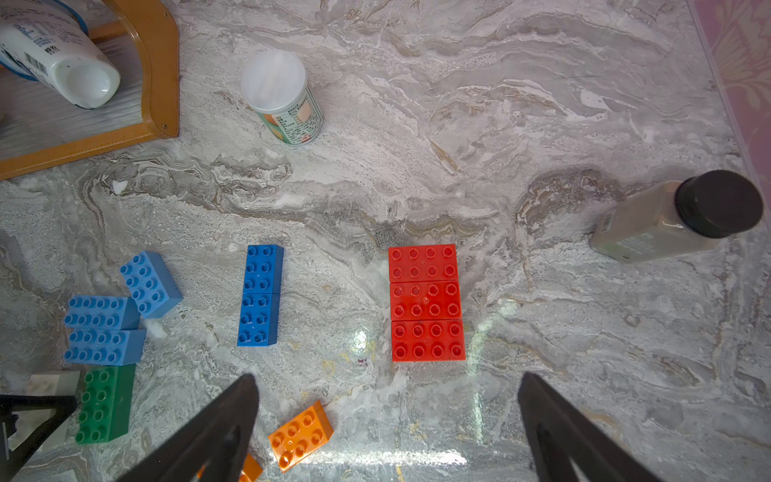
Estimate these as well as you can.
Looking down the gripper's axis, the fingertips are behind the red block at (421, 340) by 11.3cm.
In the left-right direction, the red block at (421, 340) is displaced from the claw by 3.0cm right.
